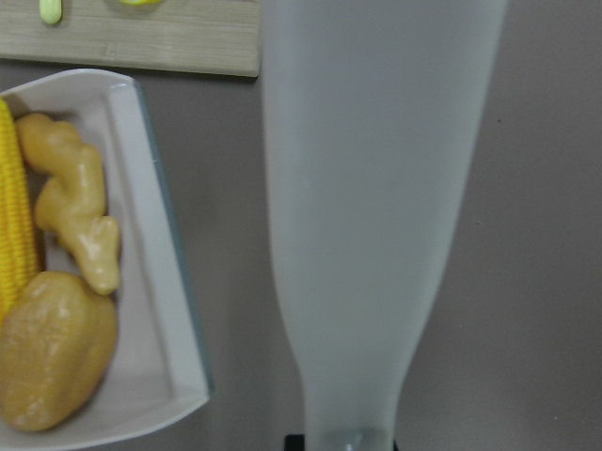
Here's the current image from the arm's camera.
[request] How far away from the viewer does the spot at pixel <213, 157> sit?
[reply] about 43.1 cm
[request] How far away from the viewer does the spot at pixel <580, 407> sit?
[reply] about 41.1 cm
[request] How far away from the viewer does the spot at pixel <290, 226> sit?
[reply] about 16.1 cm
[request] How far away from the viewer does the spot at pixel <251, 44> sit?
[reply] about 40.7 cm
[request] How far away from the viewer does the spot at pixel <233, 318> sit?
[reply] about 44.2 cm
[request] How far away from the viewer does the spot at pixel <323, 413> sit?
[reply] about 13.3 cm
